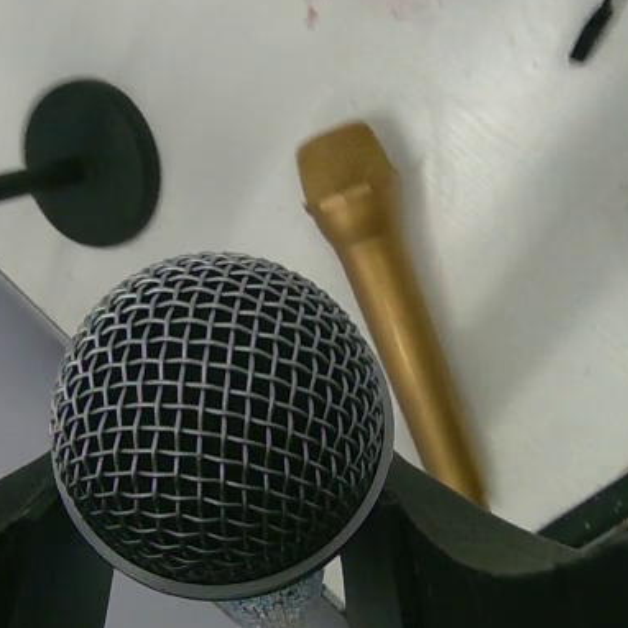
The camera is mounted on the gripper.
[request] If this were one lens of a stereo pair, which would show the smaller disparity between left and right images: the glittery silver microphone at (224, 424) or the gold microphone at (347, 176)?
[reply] the gold microphone
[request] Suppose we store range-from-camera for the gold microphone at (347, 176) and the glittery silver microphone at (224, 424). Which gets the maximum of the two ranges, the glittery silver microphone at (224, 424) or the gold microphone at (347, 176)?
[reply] the gold microphone
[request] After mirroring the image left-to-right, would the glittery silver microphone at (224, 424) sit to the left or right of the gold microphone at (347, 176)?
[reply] right
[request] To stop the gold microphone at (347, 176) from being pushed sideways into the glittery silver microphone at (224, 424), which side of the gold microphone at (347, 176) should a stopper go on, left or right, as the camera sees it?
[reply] left
